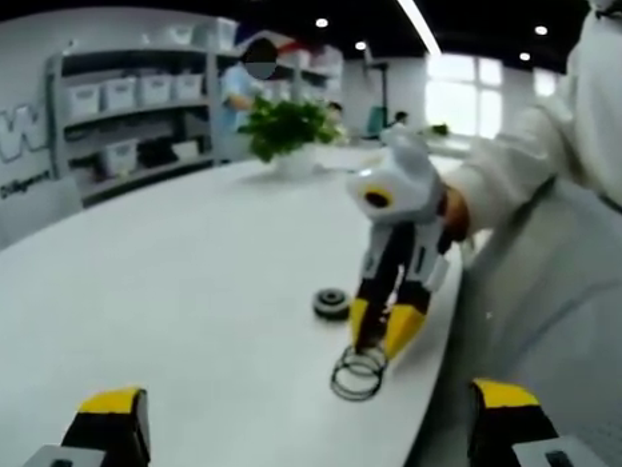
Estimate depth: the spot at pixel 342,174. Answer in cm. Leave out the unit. 107.1
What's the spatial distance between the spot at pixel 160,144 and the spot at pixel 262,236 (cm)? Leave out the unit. 252.8
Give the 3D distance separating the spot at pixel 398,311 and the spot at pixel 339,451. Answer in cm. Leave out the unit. 12.3
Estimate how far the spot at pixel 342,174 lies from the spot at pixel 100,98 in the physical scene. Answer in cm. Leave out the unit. 197.4
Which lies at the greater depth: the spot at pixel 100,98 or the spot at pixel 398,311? spot at pixel 100,98
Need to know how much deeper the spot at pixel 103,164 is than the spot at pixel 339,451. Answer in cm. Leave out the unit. 175.3
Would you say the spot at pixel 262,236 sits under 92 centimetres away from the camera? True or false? True.
